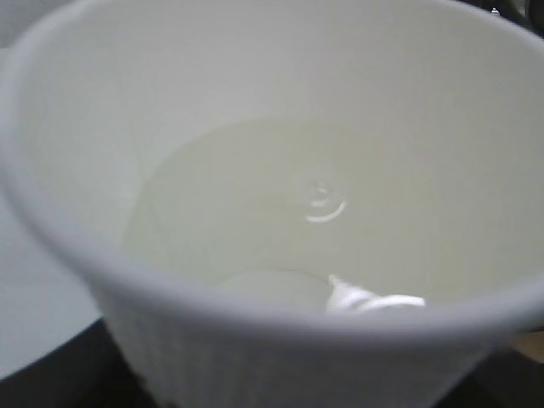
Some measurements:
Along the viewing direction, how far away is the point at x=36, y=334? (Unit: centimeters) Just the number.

24.8

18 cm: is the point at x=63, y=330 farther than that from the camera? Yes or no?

yes

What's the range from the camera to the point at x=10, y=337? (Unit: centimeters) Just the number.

24.5

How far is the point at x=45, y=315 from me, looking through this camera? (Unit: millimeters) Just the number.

256

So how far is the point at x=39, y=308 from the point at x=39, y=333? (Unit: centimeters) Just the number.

1.7

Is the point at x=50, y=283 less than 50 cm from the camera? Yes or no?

yes

